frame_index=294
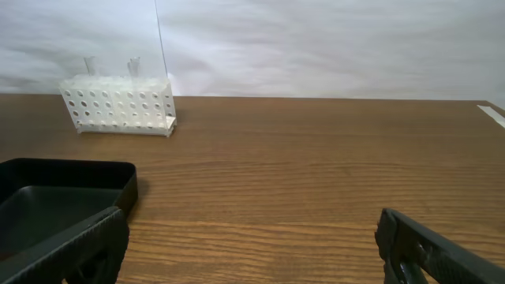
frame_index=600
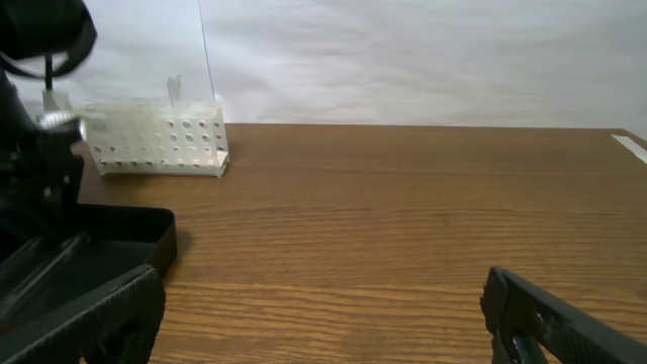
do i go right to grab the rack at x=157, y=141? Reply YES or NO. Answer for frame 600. NO
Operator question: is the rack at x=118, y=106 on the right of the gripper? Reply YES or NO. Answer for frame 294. NO
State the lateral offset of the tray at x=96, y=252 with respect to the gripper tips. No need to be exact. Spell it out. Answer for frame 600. left: twenty-four centimetres
